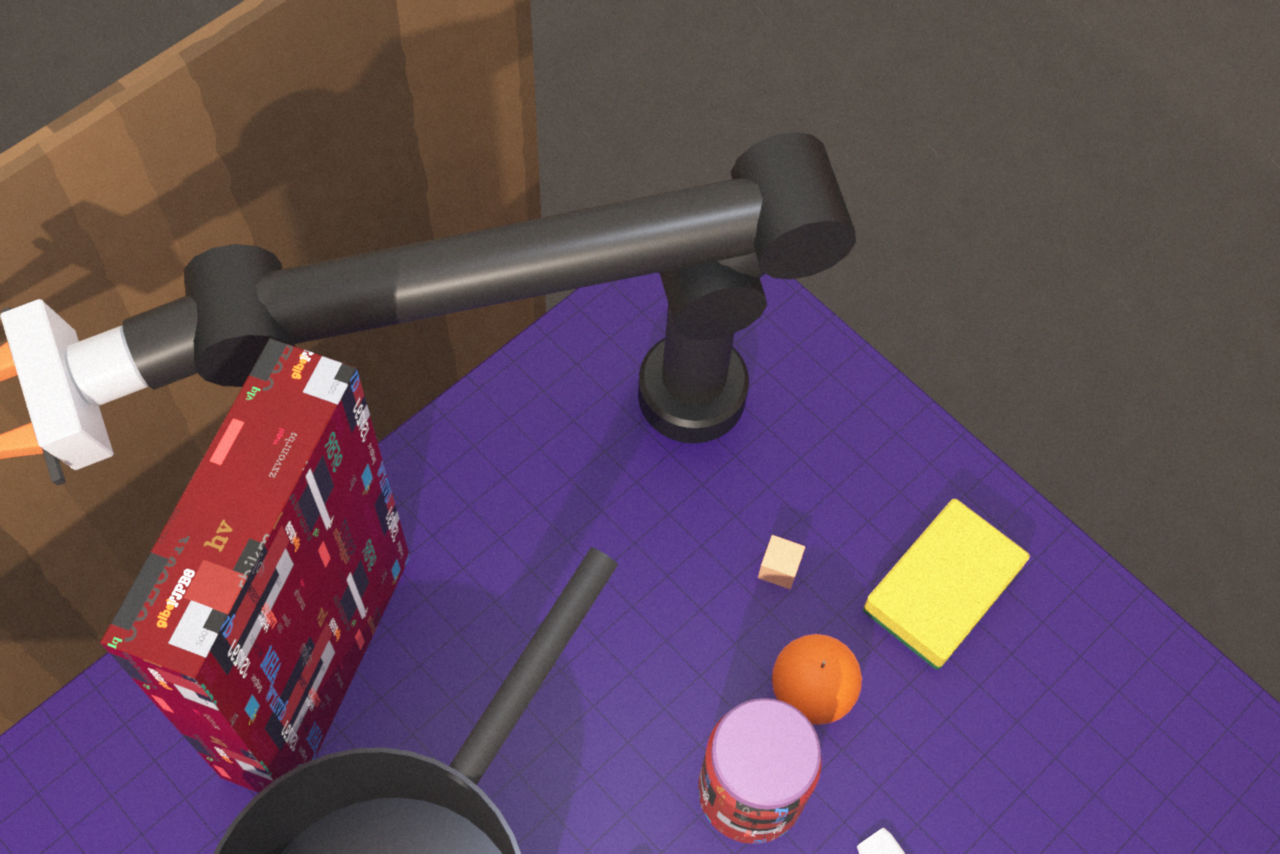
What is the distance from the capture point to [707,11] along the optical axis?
2308 millimetres

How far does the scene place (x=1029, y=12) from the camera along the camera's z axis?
232.5 centimetres

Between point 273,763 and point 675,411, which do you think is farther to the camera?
point 675,411

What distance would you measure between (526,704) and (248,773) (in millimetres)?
194

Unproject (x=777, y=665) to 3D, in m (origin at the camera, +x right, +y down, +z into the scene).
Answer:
(0.097, 0.168, 1.070)

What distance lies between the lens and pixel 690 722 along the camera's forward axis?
1091 millimetres

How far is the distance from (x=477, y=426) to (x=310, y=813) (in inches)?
12.76

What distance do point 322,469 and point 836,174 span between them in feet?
4.694

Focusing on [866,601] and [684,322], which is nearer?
[684,322]

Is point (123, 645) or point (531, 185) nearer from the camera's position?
point (123, 645)

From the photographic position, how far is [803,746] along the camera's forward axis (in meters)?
0.974

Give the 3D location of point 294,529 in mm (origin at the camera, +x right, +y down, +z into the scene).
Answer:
(-197, 59, 868)

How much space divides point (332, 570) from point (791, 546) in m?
0.348

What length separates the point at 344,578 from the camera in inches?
39.19

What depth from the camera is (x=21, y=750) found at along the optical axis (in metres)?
1.068

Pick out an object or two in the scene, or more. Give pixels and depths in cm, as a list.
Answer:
- box [268, 572]: 85.0 cm
- sponge [945, 583]: 111.6 cm

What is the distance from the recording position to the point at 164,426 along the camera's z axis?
138.4 cm

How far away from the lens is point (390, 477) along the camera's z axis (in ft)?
3.843
